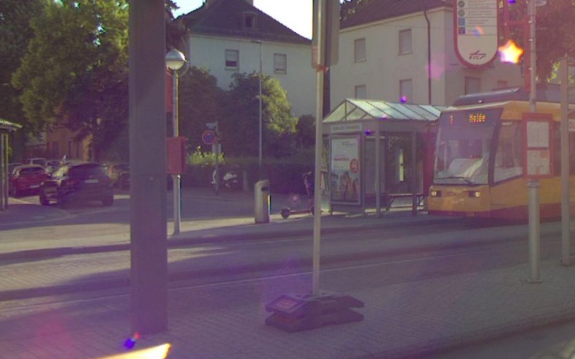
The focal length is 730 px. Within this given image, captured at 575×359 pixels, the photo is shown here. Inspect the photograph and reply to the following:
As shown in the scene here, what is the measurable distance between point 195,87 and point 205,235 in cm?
3536

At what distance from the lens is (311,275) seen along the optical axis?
9.66 m

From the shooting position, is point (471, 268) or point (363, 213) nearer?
point (471, 268)

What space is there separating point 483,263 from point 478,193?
6190 mm

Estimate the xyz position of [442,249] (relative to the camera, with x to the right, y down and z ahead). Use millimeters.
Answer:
(2605, 1134, 12082)

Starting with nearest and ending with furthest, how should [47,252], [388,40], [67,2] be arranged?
[47,252], [388,40], [67,2]

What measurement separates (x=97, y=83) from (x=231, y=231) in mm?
32995

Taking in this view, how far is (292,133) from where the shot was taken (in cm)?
5043

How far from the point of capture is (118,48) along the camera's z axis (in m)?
44.2

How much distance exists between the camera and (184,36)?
2134 inches

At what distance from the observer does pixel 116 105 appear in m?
45.0

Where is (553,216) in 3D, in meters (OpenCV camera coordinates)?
(6.65, 0.87, 17.85)

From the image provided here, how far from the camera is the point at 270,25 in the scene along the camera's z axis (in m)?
58.1

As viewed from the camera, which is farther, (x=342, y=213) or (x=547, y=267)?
(x=342, y=213)

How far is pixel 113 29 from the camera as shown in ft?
145

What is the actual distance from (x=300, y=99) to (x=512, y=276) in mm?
50334

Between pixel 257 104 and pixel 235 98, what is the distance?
6.61ft

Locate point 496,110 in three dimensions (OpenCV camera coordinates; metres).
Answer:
(4.94, -1.58, 16.90)

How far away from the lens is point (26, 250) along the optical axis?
40.7ft

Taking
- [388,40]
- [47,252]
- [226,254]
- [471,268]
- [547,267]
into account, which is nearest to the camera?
[547,267]

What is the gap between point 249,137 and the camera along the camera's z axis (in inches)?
1929

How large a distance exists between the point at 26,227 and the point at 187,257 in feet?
29.2

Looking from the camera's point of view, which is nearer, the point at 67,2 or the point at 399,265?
the point at 399,265
